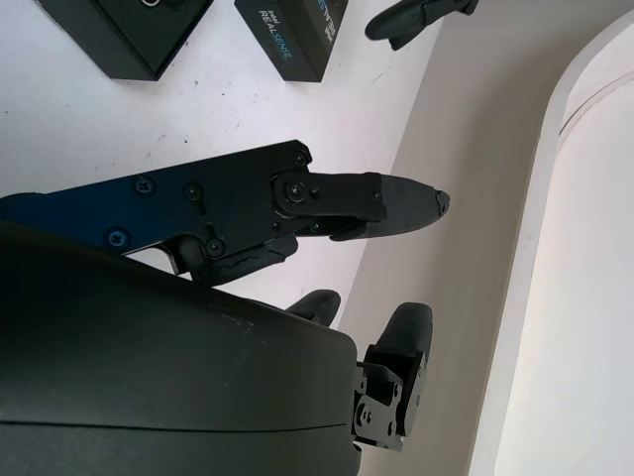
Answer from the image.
The distance from the surface at x=475, y=201 to the surface at x=515, y=211 is 6 centimetres.
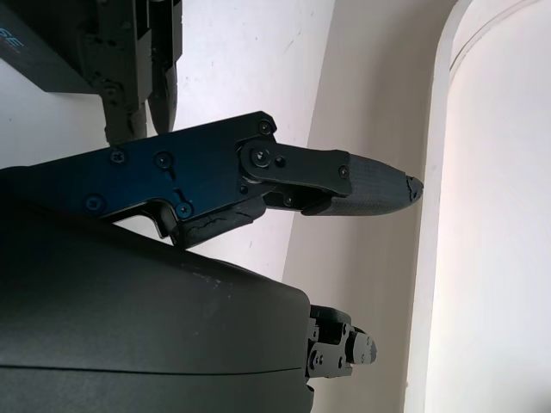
The distance from the surface at x=325, y=236 to the surface at x=499, y=134 is 35 centimetres.
